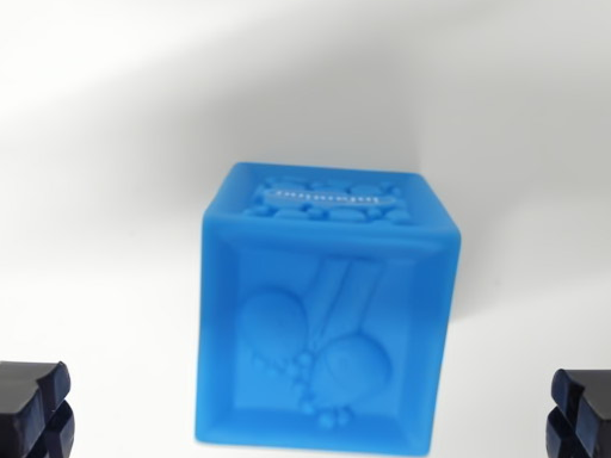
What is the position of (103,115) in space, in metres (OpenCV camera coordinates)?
(-0.056, -0.032, 0.169)

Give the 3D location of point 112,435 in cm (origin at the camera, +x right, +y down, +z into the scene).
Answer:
(-6.3, 6.7, 20.1)

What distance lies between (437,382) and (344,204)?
45 millimetres

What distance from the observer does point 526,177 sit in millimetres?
169

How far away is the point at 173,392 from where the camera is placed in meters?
0.195

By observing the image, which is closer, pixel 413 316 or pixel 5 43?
pixel 413 316

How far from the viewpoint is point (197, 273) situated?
0.182 metres

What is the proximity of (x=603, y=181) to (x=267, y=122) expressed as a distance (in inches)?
3.77

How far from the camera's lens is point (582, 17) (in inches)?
6.15

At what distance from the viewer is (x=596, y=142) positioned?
0.166 metres

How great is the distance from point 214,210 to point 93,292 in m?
0.078

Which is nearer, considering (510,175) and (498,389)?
(510,175)

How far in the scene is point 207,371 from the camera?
0.437ft

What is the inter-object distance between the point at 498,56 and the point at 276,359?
9.8cm

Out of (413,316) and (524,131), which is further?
(524,131)

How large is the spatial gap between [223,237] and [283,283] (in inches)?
0.64

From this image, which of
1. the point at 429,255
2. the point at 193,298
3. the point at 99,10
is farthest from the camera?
the point at 193,298

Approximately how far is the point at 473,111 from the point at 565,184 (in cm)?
3.4

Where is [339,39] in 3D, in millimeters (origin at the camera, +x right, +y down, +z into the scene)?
(9, -50, 161)

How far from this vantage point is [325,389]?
136 mm

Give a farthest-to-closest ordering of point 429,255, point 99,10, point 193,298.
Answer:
point 193,298
point 99,10
point 429,255

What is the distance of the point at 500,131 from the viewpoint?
0.166 metres

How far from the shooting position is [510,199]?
0.563 ft
